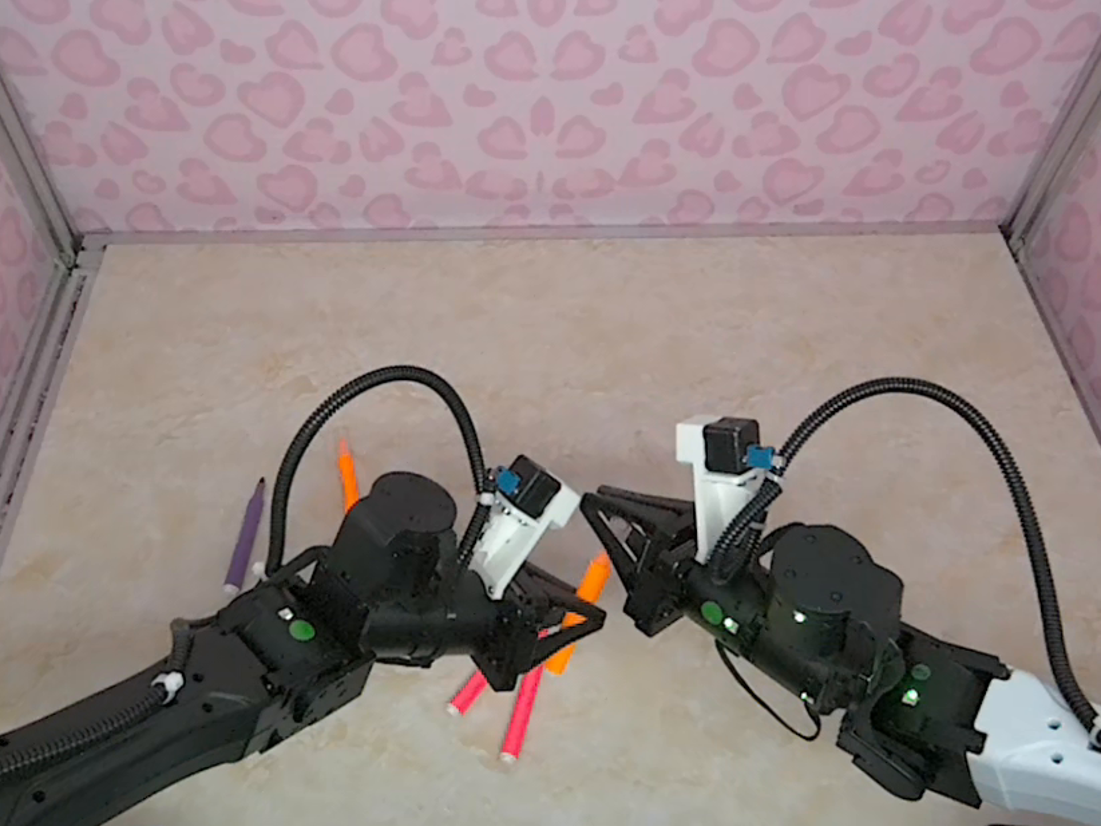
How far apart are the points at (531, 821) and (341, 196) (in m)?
0.727
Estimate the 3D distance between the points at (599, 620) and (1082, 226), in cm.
80.7
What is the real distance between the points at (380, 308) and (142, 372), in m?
0.276
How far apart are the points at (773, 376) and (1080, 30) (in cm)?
48.1
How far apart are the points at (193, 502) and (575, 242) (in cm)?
53.9
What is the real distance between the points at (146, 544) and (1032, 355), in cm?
97.2
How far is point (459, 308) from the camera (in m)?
1.163
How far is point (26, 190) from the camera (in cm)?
118.1
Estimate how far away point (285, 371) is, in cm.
110.3
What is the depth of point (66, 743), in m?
0.484
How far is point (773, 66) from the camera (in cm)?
109.0
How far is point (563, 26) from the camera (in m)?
1.053
